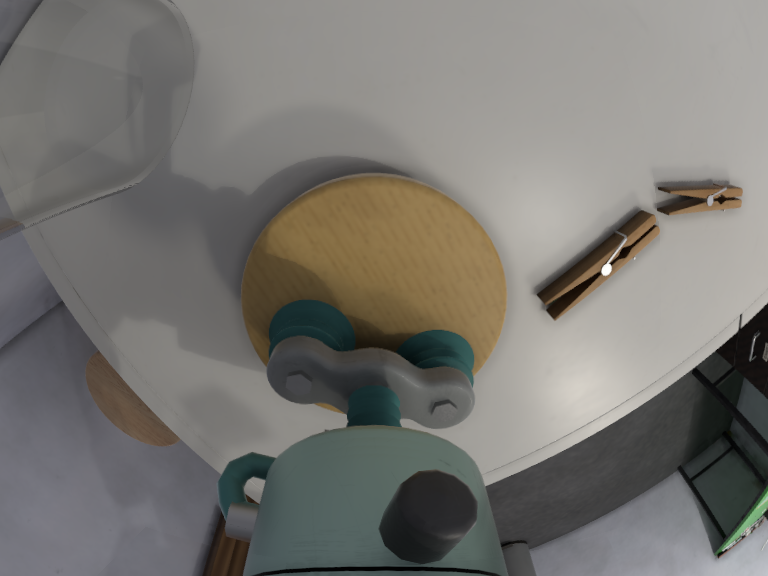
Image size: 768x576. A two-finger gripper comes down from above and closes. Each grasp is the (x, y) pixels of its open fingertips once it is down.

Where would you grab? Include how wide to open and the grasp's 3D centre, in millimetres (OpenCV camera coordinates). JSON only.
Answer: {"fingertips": [[698, 227], [702, 165]], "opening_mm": 35, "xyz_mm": [172, -50, 133]}

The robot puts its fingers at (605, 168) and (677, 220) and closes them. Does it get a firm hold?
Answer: No

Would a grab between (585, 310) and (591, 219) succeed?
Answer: Yes

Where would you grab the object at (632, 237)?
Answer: [[585, 232], [610, 287]]

